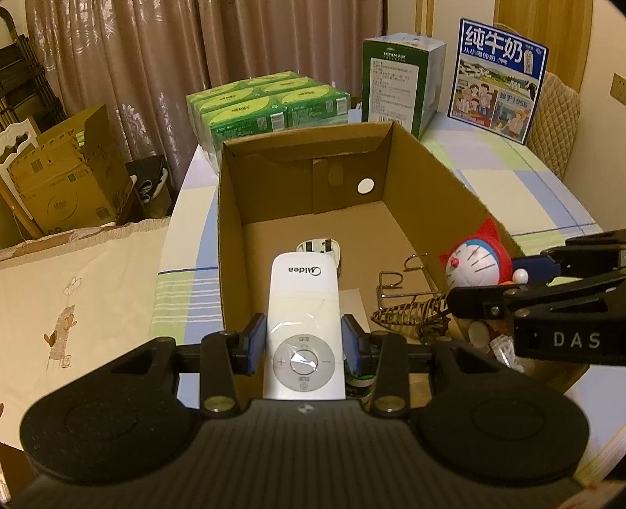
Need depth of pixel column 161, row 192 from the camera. 135.2 cm
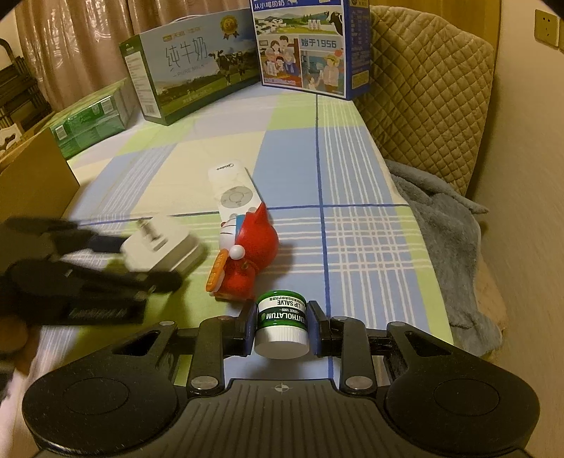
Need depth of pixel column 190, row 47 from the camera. 37.8 cm
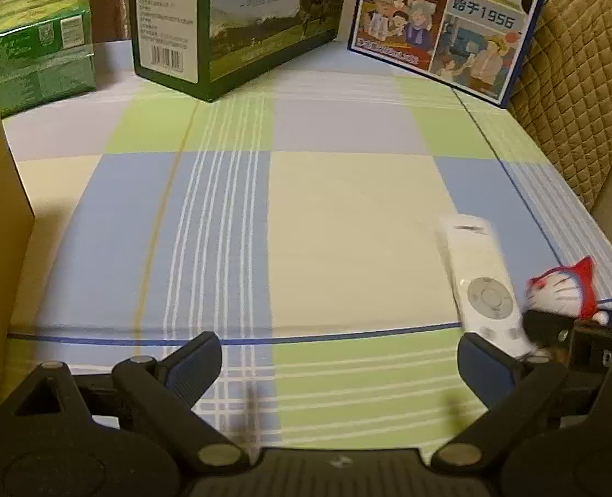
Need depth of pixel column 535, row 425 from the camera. 6.7 cm
